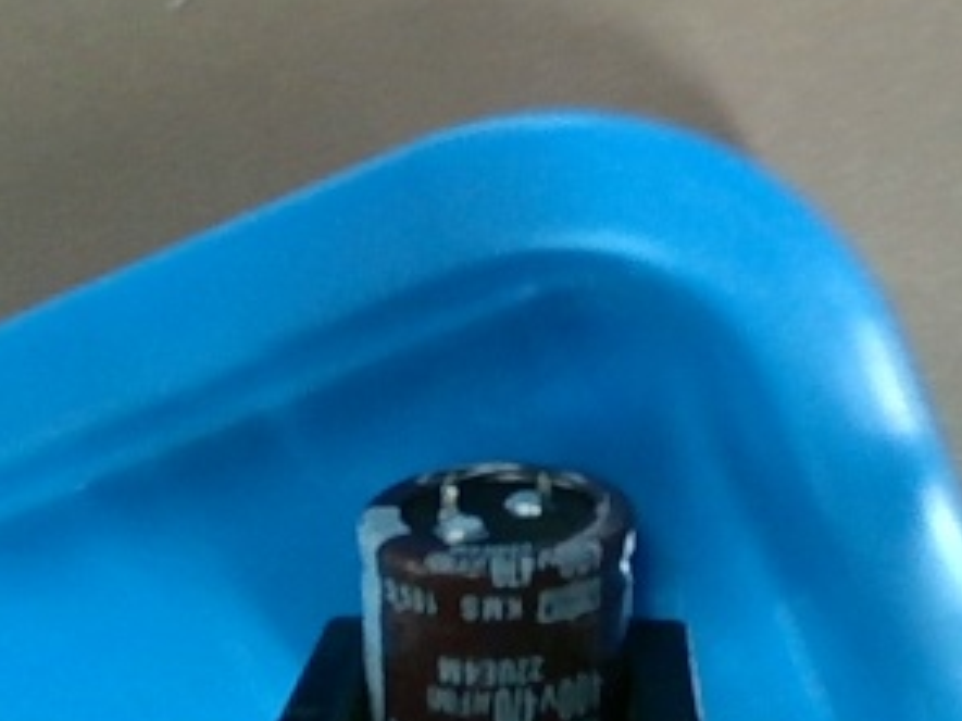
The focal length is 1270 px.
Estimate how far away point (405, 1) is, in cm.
14.7
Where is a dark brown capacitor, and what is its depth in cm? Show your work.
Location: (500, 709)
Edges: (373, 711), (624, 711)
Size in pixels = 624 − 373 = 251 px
True size ≈ 2.7 cm
Depth = focal length × true size / size in pixels = 1270 × 2.7 / 251 = 13.7 cm
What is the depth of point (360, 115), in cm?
15.0
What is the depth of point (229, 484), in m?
0.158
